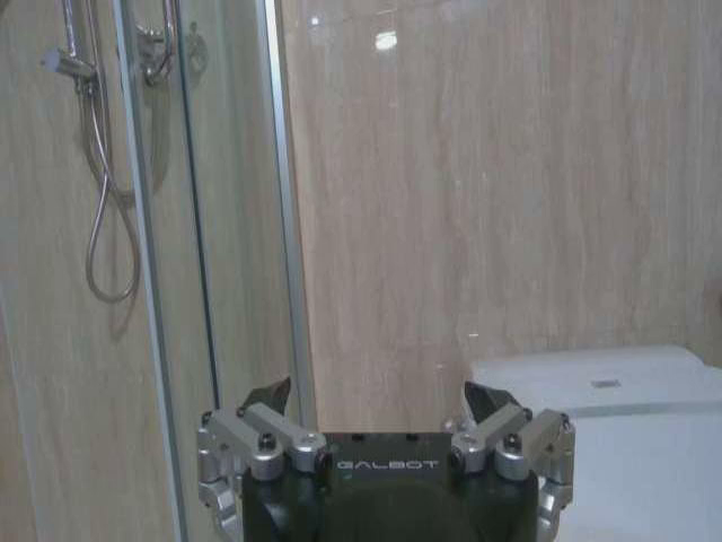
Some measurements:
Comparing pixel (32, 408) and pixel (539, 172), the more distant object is pixel (32, 408).
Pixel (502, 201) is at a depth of 86 cm.
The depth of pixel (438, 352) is 89 cm.
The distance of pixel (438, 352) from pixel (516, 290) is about 22 cm.
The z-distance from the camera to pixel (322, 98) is 89 cm.
